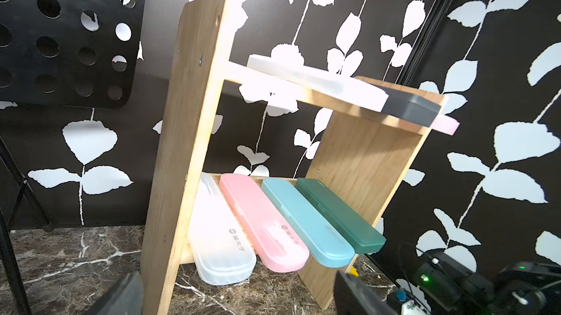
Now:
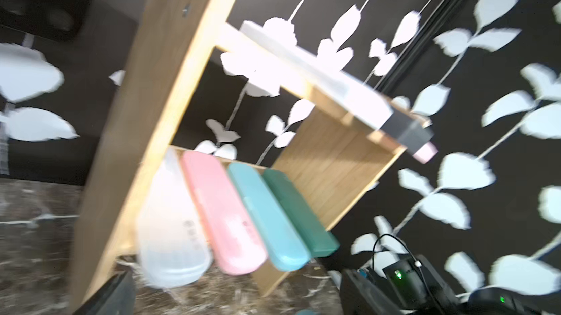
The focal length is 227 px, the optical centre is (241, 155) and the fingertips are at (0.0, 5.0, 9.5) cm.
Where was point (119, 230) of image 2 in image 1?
[178, 240]
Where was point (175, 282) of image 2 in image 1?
[227, 277]
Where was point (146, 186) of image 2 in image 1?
[193, 199]
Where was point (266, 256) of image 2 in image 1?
[309, 253]
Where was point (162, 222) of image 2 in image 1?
[209, 231]
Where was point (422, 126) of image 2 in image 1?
[423, 97]
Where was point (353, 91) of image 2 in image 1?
[348, 84]
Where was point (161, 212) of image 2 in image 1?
[208, 225]
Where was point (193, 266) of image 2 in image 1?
[241, 264]
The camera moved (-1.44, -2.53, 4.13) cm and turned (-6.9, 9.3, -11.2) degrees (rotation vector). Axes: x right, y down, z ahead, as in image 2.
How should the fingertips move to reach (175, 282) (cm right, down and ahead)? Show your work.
Match in image 1: (227, 277)
Lens distortion: small
Without the rotation = (227, 277) rotated by (6.9, -9.3, 11.2) degrees = (171, 239)
Parallax in y = 239 - 282 = -43 px
Pixels from centre = 239 - 155 = 84 px
Depth = (focal length * move down - pixels from centre * move ahead) / parallax = (227 * (-2.53) - 84 * 4.13) / (-43) = (-574.31 - 346.92) / (-43) = -921.23 / (-43) = 21.4 cm
Right of the camera ~ -6.2 cm
Down from the camera ~ 11.2 cm
Offset = (right, down, depth) - fingertips = (-6.2, 11.2, 21.4) - (0.0, 5.0, 9.5) = (-6.2, 6.2, 11.9) cm
Between the fingers? no
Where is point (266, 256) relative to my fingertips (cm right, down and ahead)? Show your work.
Match in image 1: (309, 253)
Lens distortion: small
Without the rotation = (309, 253) rotated by (6.9, -9.3, 11.2) degrees = (252, 227)
Parallax in y = 227 - 256 = -29 px
Pixels from centre = 227 - 155 = 72 px
Depth = (focal length * move down - pixels from centre * move ahead) / parallax = (227 * (-2.53) - 72 * 4.13) / (-29) = (-574.31 - 297.36) / (-29) = -871.67 / (-29) = 30.1 cm
Right of the camera ~ 3.3 cm
Down from the camera ~ 12.5 cm
Offset = (right, down, depth) - fingertips = (3.3, 12.5, 30.1) - (0.0, 5.0, 9.5) = (3.3, 7.5, 20.6) cm
Between the fingers? no
